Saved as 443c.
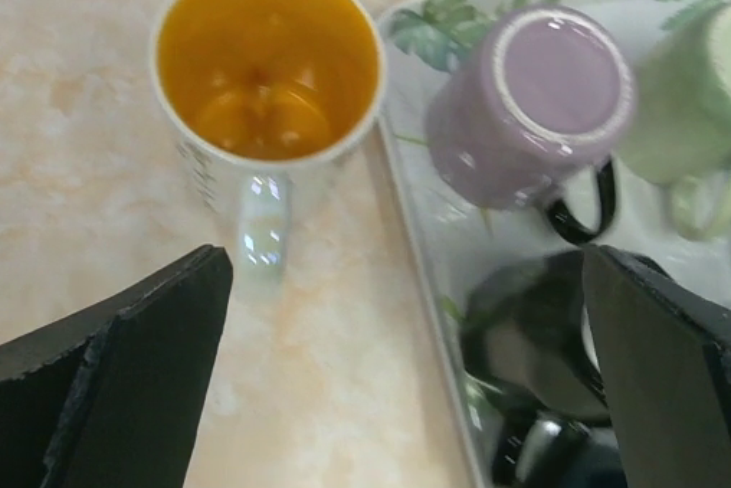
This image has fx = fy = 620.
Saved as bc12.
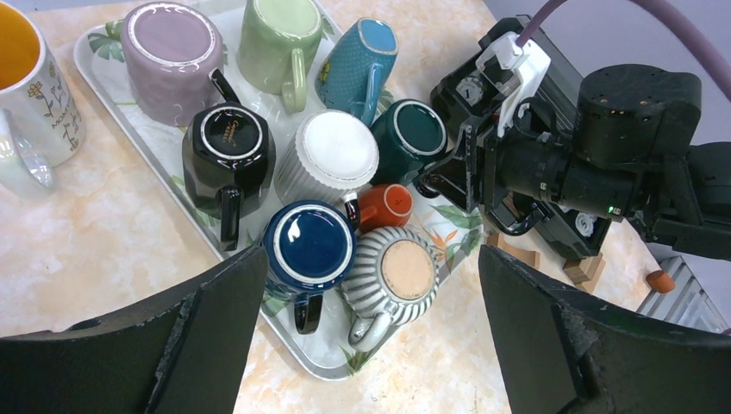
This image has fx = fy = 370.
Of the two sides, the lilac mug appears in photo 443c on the right.
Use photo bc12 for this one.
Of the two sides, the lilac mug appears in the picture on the left.
